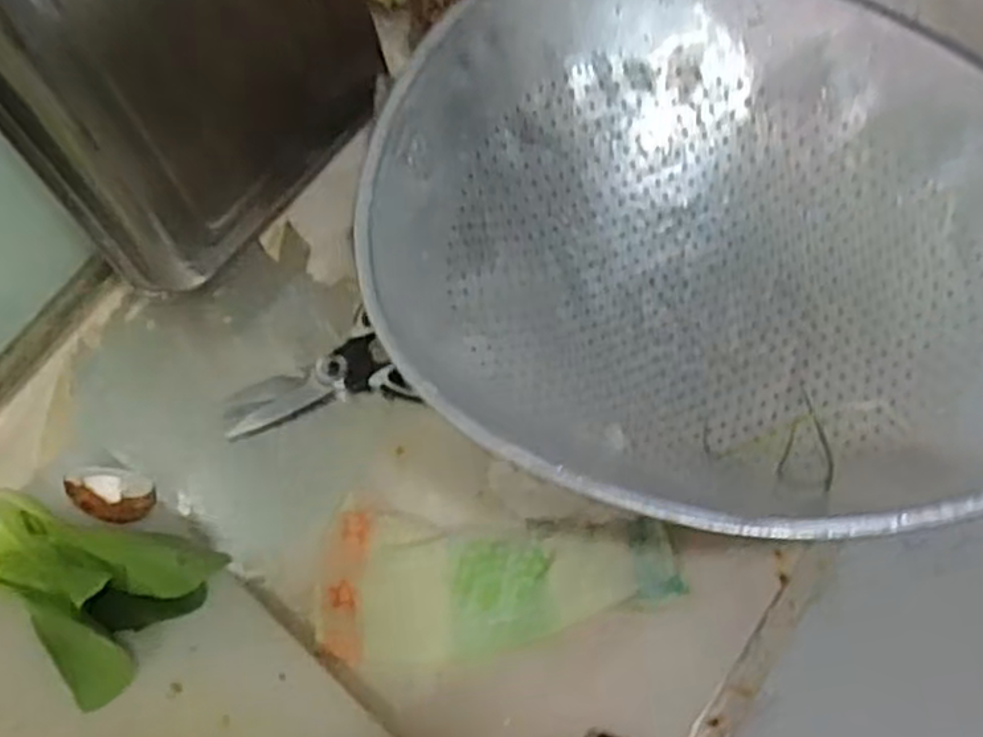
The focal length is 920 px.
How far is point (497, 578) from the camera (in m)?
0.563
